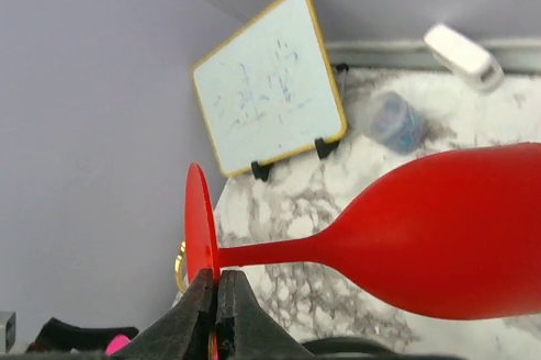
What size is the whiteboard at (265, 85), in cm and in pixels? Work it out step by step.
True size ≈ 20.9 cm
Opposite edges: (246, 25), (288, 155)
Size in the image = √((288 − 246)² + (155 − 25)²) = 137 px
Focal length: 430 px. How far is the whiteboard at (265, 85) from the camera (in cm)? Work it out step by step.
Depth = focal length × true size ÷ size in the image = 430 × 20.9 ÷ 137 = 65.6 cm
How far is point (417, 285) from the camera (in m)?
0.175
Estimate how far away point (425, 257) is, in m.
0.170
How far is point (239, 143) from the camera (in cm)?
75.5
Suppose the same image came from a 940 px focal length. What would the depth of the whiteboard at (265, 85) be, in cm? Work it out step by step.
Depth = focal length × true size ÷ size in the image = 940 × 20.9 ÷ 137 = 143.4 cm
